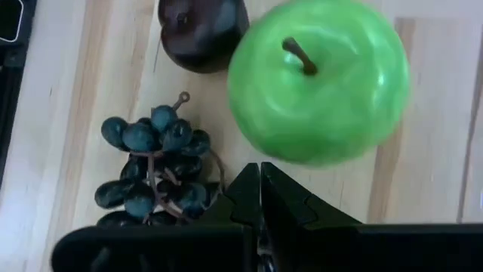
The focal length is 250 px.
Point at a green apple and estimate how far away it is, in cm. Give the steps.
Position in the image: (321, 78)
Opposite edges: (229, 83), (409, 83)
Span in pixels = 409 - 229 = 180 px
Real span ≈ 7.4 cm
Depth = focal length × real span / span in pixels = 250 × 7.4 / 180 = 10.3 cm
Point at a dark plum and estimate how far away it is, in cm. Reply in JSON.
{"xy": [202, 26], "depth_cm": 13.3}
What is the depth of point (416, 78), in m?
0.142
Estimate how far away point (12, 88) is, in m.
0.241
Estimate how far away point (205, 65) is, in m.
0.148
